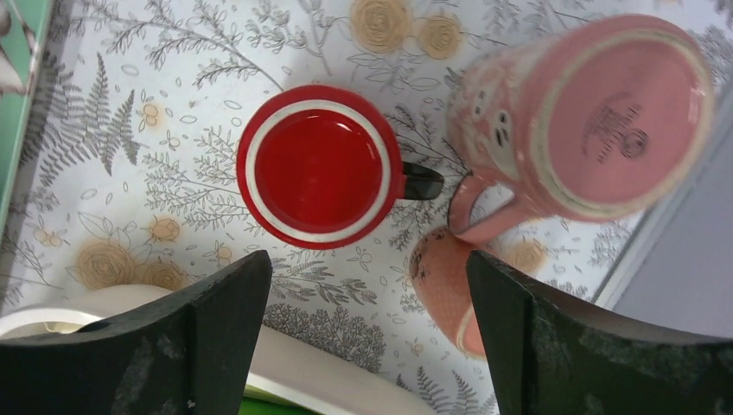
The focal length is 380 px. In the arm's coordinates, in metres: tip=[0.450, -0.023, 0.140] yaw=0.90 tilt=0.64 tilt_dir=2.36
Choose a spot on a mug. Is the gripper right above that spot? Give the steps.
Mug: at (324, 176)
Where the gripper would land: (362, 228)
Offset right in the picture ≈ -0.018 m
Offset up in the picture ≈ 0.026 m
Picture right, in the arm's axes = (cos(yaw), sin(yaw)) = (cos(0.90), sin(0.90)) = (0.622, 0.783)
Picture up, in the arm's axes = (-sin(yaw), cos(yaw)) = (-0.783, 0.622)
Move = offset right · picture right + offset up · picture up = -0.018 · (0.622, 0.783) + 0.026 · (-0.783, 0.622) = (-0.032, 0.002) m
Goal = tip + move = (0.450, -0.023) + (-0.032, 0.002) = (0.418, -0.021) m
Length of the move = √((-0.032)² + 0.002²) = 0.032 m
Lined up (within 0.02 m)? 0.032 ≥ 0.02, so no
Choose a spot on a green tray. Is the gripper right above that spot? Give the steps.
Green tray: at (16, 67)
Where the gripper would land: (362, 228)
Offset right in the picture ≈ -0.209 m
Offset up in the picture ≈ 0.088 m
Picture right, in the arm's axes = (cos(yaw), sin(yaw)) = (cos(0.90), sin(0.90)) = (0.622, 0.783)
Picture up, in the arm's axes = (-sin(yaw), cos(yaw)) = (-0.783, 0.622)
Move = offset right · picture right + offset up · picture up = -0.209 · (0.622, 0.783) + 0.088 · (-0.783, 0.622) = (-0.199, -0.109) m
Goal = tip + move = (0.450, -0.023) + (-0.199, -0.109) = (0.251, -0.132) m
Length of the move = √((-0.199)² + (-0.109)²) = 0.227 m
Lined up (within 0.02 m)? 0.227 ≥ 0.02, so no
